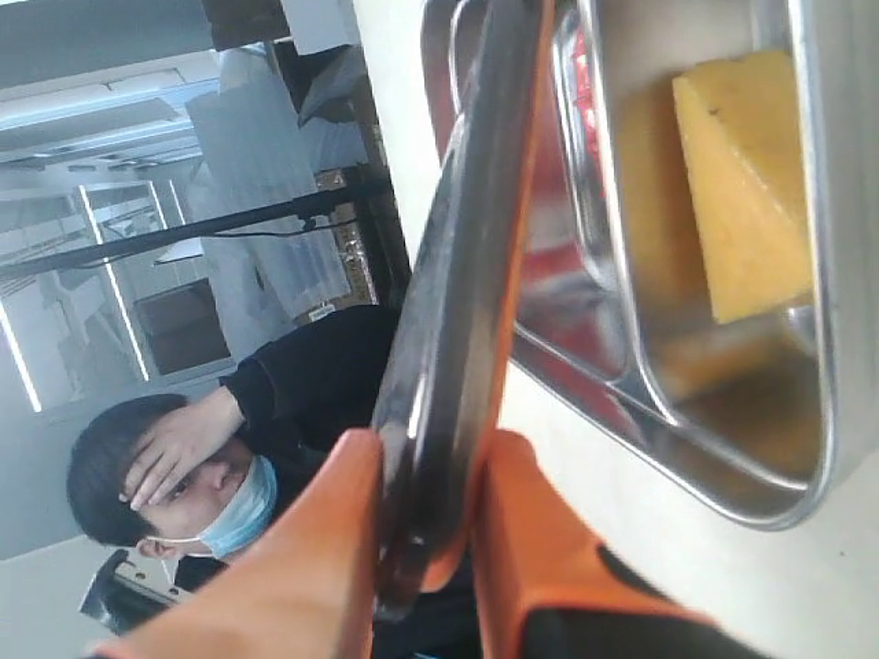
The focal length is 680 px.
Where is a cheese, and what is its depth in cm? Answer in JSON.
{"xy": [750, 180], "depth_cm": 15.8}
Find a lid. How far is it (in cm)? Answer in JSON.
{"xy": [469, 273], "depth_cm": 9.2}
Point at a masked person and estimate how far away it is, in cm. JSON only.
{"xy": [177, 467], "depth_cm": 85.5}
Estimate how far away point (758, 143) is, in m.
0.16
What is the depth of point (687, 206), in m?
0.19
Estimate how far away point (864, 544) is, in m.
0.20
